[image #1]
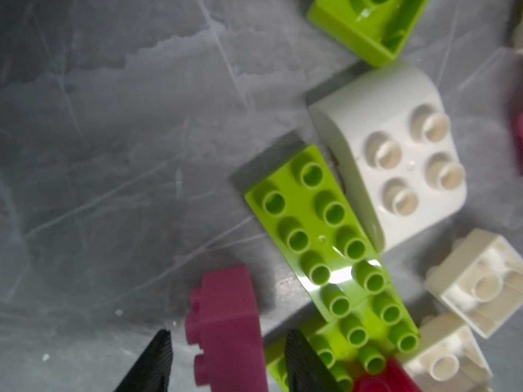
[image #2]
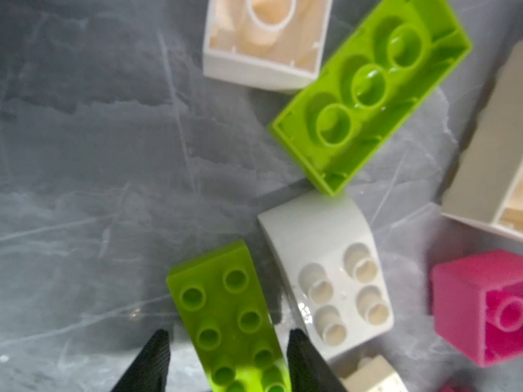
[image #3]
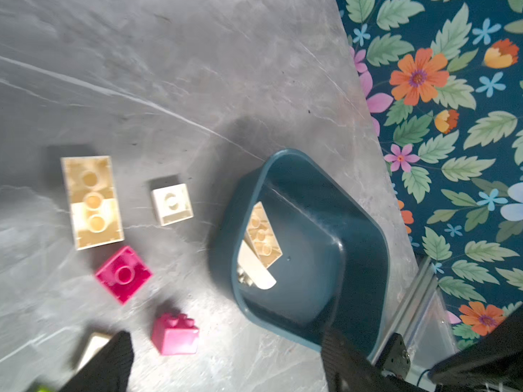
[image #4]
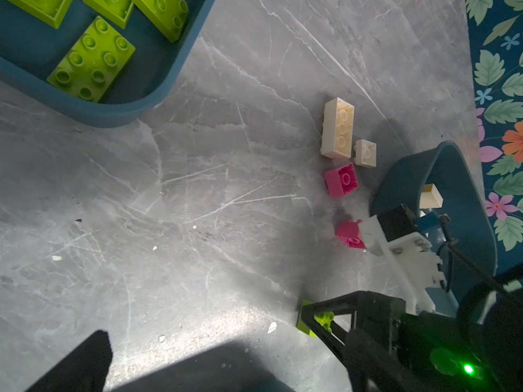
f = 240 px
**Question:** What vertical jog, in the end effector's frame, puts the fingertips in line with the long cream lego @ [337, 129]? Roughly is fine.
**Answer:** You need 4 centimeters up.

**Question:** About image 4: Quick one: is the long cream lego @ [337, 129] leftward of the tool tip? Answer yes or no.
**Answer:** No

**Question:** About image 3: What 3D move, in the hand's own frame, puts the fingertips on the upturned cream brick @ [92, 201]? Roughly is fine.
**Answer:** The upturned cream brick @ [92, 201] is 10 centimeters to the left, 1 centimeter up and 11 centimeters forward.

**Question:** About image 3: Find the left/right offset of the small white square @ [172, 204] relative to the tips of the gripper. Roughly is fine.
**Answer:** Just about 5 centimeters to the left.

